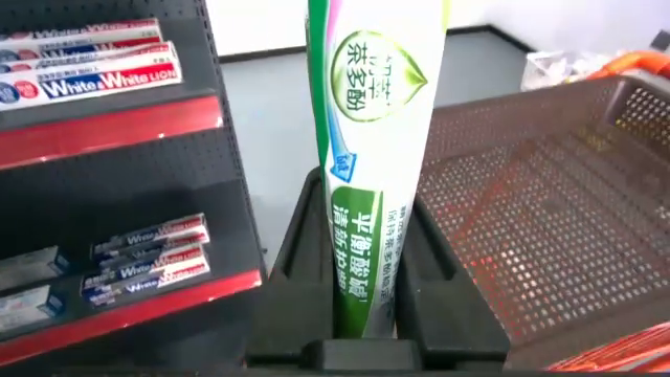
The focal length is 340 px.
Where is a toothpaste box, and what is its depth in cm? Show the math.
Position in the image: (36, 266)
Endpoints: (28, 252), (35, 280)
Apparent size = sqrt((35 - 28)^2 + (280 - 252)^2) = 29 px
Actual size: about 5.9 cm
Depth = focal length * actual size / apparent size = 340 * 5.9 / 29 = 69.2 cm
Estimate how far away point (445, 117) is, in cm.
52.0
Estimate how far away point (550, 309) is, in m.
0.390
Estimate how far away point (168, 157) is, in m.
0.695
